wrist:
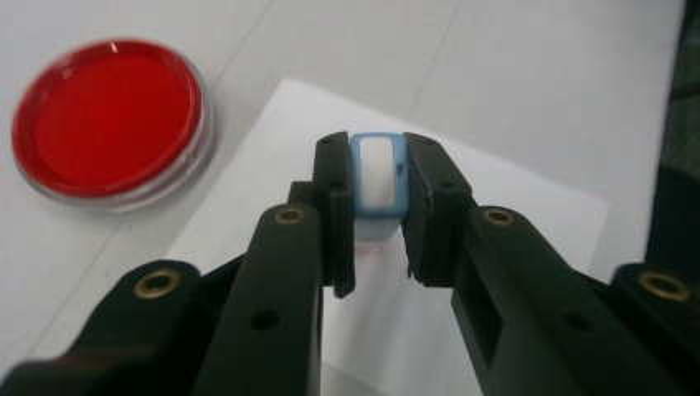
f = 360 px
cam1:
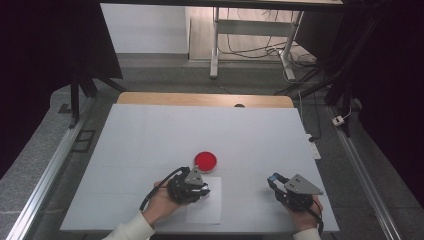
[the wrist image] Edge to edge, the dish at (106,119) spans 0.074 m.
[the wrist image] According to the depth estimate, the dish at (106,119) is 0.150 m from the camera.
